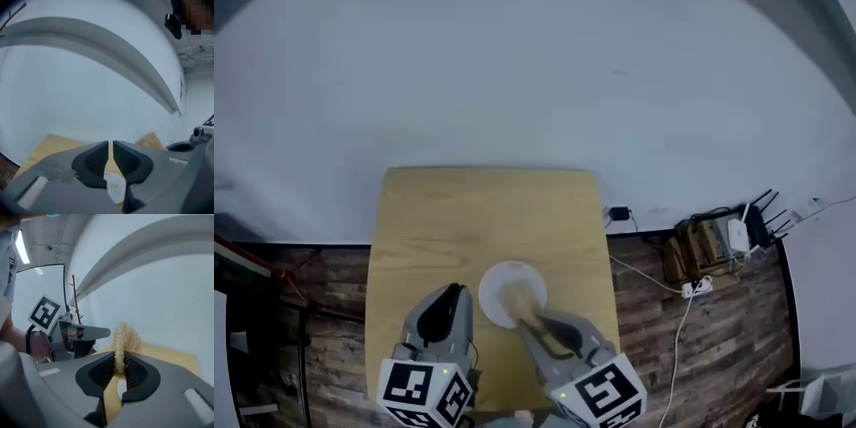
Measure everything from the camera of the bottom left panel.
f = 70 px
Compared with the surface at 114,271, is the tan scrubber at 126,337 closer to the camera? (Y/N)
Y
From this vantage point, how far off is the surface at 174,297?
approx. 241 mm
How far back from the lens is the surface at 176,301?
approx. 235 mm
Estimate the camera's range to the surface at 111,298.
approx. 697 mm
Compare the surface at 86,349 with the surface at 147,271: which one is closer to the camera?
the surface at 86,349
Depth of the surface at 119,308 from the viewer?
approx. 628 mm
